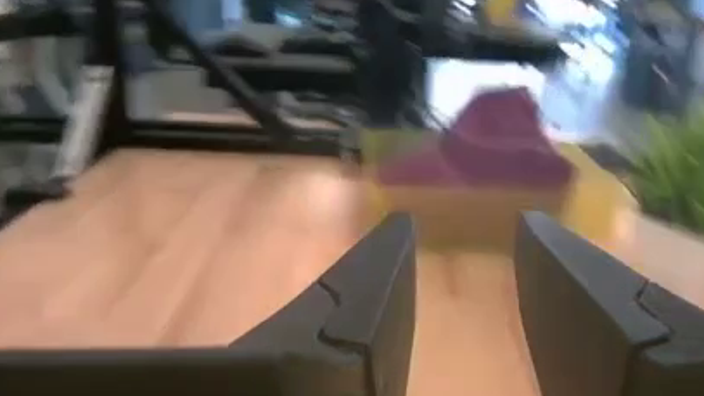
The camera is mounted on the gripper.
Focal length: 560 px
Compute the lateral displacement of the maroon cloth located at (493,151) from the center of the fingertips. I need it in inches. right 2.3in
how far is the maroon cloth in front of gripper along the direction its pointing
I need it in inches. 15.3in
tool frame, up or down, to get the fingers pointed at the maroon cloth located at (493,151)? down
